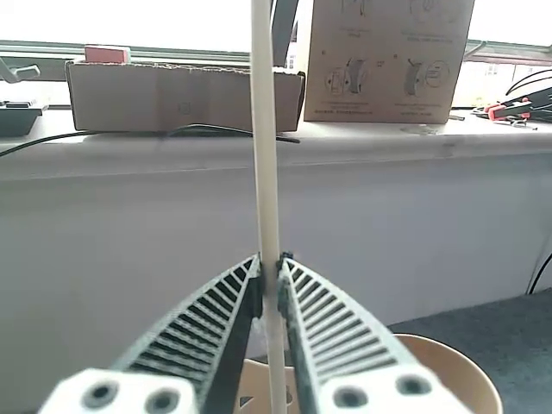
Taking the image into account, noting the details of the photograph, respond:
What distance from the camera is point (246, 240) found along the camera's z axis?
41.5 centimetres

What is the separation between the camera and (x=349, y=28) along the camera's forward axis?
1.311 feet

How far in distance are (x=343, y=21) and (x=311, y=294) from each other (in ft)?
1.189

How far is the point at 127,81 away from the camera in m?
0.283

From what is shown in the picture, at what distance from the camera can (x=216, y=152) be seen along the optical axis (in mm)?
347

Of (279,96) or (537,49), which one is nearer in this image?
(279,96)

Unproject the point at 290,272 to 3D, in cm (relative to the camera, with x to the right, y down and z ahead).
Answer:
(0.4, 2.0, 12.2)

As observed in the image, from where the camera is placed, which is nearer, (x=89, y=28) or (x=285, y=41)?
(x=89, y=28)

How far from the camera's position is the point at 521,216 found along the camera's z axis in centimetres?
56.2

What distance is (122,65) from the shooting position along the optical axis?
277 mm

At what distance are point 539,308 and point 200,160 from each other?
0.572m

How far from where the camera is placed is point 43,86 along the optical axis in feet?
1.848

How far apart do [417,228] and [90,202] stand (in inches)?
14.84

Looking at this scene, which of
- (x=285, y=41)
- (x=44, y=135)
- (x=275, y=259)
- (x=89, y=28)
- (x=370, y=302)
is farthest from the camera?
(x=285, y=41)

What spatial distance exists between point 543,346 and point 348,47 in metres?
0.461

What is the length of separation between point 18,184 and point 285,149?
229 millimetres

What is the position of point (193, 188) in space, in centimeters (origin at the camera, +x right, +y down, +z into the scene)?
(-8.0, -1.8, 37.5)

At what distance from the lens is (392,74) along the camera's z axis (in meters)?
0.433

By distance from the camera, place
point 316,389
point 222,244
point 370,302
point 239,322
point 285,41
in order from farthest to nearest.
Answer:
point 285,41 > point 370,302 > point 222,244 > point 239,322 > point 316,389

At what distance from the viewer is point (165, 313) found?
41.0 centimetres

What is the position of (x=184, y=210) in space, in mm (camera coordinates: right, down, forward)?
(-90, 4, 379)

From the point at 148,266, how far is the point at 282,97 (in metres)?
0.209

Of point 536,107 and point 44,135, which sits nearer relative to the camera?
point 44,135
